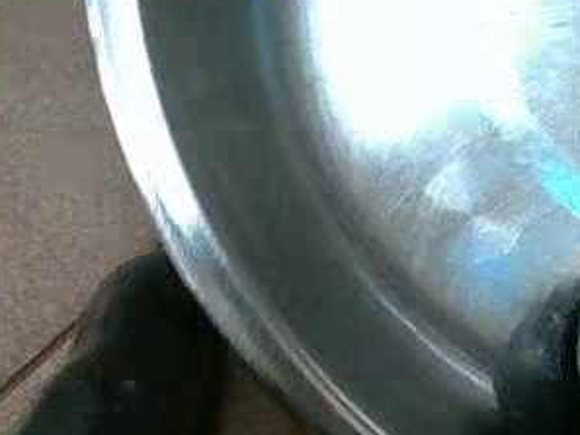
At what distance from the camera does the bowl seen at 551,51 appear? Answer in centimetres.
The bowl seen at 551,51 sits about 11.7 centimetres away.

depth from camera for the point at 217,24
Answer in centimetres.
10.4 centimetres.

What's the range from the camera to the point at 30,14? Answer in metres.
About 0.147 metres.

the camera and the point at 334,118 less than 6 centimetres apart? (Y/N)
N.

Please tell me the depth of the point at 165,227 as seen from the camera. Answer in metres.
It's roughly 0.092 metres from the lens.

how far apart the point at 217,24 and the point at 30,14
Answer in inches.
Roughly 2.3 inches in a straight line.

